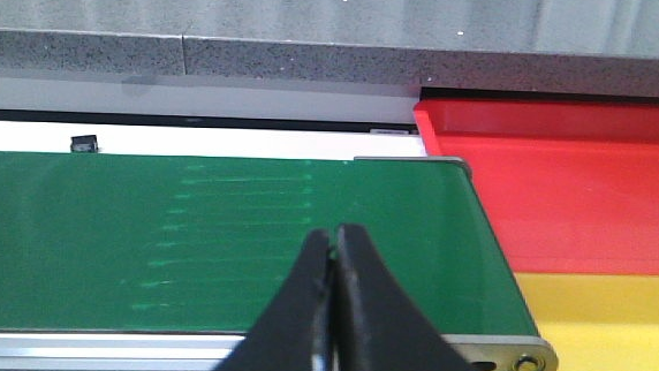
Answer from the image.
- the red tray seen at 590,187 along-axis offset from the gripper tips: 13.4 inches
- wrist-cam fingertip alignment to the yellow tray seen at 626,334: right: 6.7 inches / down: 6.7 inches
- tool tip to the yellow tray seen at 626,334 along axis: 6.9 inches
- the red tray seen at 590,187 left-right relation to gripper: right
